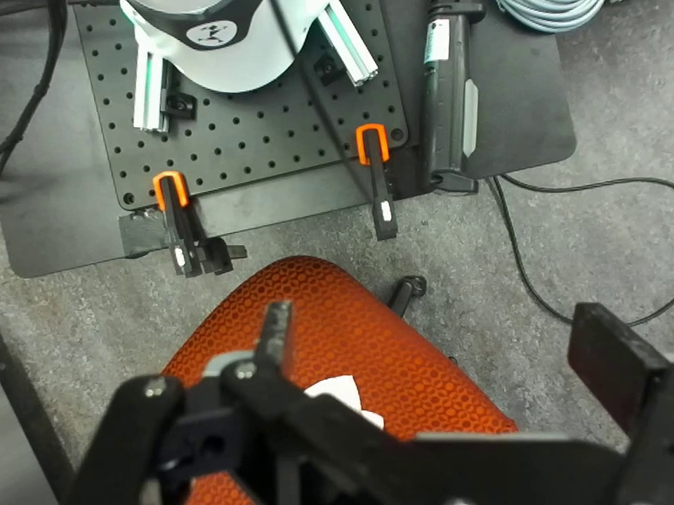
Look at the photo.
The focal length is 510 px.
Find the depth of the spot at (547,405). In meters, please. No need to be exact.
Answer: 1.2m.
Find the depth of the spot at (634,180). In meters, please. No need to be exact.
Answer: 1.2m.
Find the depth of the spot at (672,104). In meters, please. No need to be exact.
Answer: 1.2m.
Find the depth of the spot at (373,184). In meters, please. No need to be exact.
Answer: 0.5m.
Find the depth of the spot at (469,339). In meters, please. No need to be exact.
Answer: 1.3m.
